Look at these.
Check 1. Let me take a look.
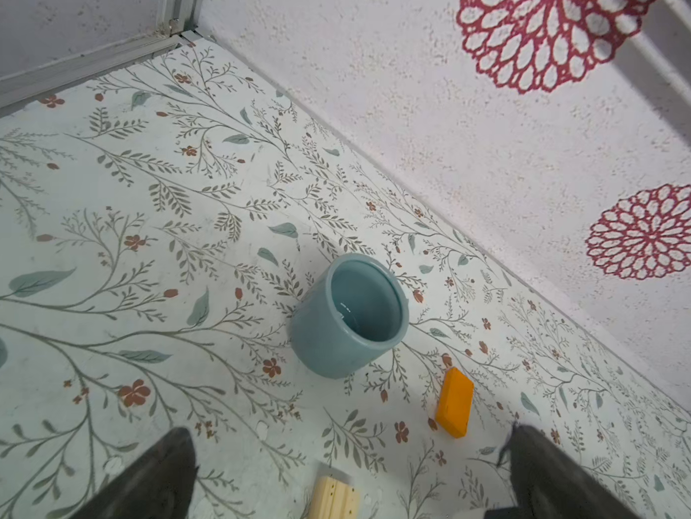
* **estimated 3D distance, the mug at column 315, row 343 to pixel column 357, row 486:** 11 cm
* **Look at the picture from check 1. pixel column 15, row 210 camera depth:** 23 cm
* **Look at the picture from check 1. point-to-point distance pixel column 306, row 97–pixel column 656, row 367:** 83 cm
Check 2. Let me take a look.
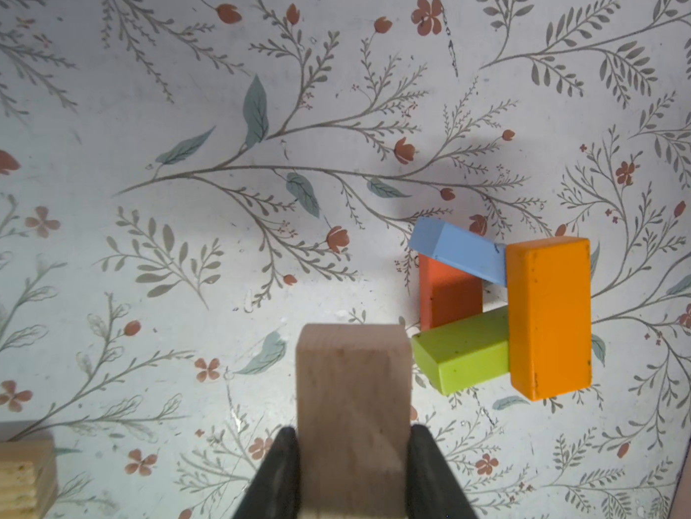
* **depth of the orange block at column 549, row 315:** 13 cm
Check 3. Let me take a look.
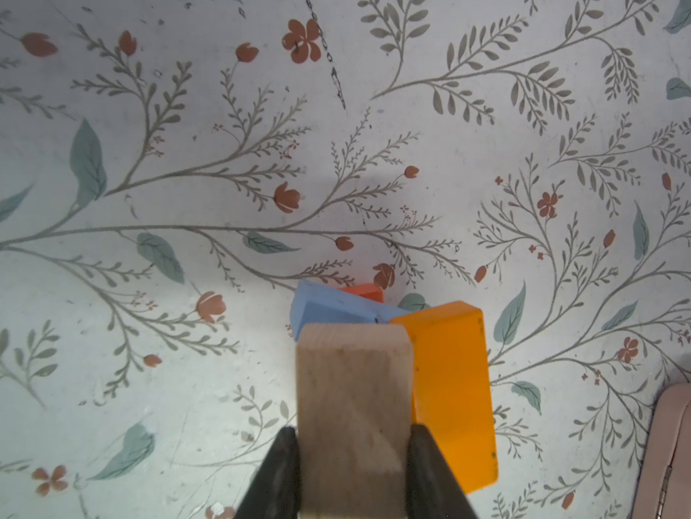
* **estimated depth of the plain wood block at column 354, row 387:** 8 cm
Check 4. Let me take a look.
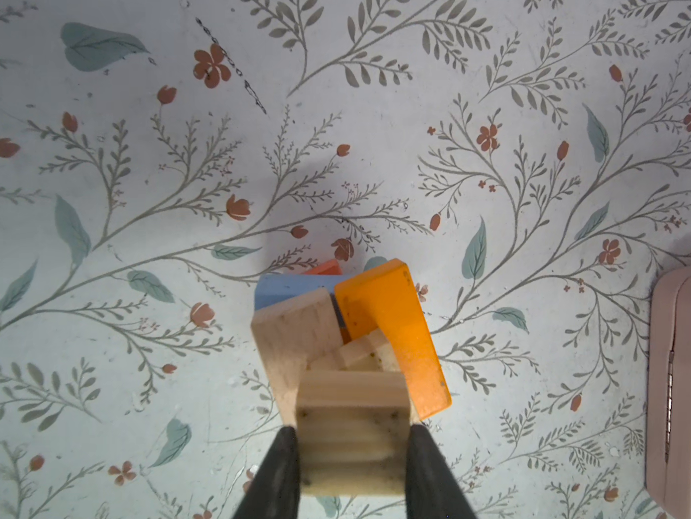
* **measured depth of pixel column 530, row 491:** 22 cm
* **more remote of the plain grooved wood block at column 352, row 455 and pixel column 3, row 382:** Pixel column 3, row 382
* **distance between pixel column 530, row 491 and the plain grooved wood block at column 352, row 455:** 20 cm
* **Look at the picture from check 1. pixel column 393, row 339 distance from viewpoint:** 25 cm
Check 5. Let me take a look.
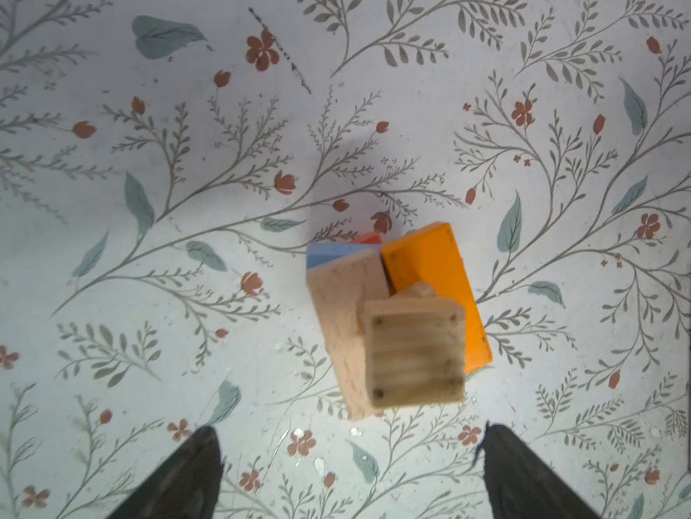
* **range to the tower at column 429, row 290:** 12 cm
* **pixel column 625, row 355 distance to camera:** 21 cm
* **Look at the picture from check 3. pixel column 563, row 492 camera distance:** 20 cm
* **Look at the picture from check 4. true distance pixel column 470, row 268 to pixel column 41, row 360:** 22 cm
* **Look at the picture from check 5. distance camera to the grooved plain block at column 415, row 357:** 10 cm
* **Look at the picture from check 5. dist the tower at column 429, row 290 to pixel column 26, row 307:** 20 cm
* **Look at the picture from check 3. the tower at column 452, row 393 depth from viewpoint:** 11 cm
